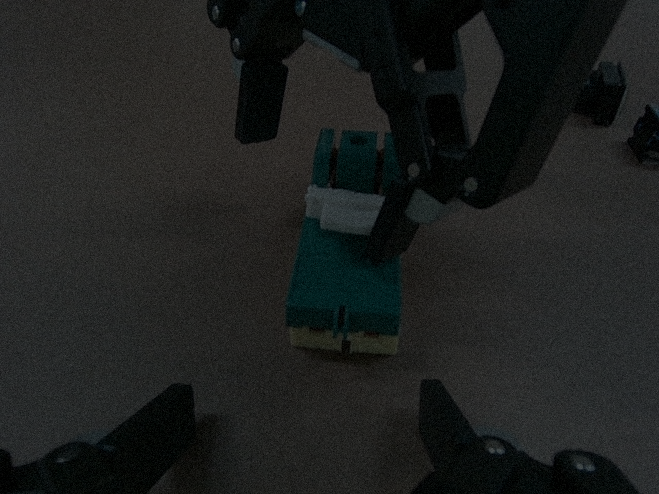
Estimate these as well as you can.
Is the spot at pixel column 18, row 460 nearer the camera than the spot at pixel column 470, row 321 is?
Yes
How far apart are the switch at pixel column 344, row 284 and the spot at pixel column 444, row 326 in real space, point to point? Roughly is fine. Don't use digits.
Five centimetres
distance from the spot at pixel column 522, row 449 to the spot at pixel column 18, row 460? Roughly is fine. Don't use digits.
Seventeen centimetres
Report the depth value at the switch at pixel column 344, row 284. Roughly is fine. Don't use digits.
Fifteen centimetres
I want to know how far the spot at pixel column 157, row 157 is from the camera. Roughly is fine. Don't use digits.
Twenty-seven centimetres
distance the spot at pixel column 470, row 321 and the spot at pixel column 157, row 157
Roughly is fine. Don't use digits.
Twenty-two centimetres
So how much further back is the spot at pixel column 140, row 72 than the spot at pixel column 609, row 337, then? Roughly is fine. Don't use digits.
Nineteen centimetres
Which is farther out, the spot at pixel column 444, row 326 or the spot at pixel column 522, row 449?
The spot at pixel column 444, row 326
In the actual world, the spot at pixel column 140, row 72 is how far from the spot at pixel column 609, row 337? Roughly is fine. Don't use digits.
Forty-one centimetres
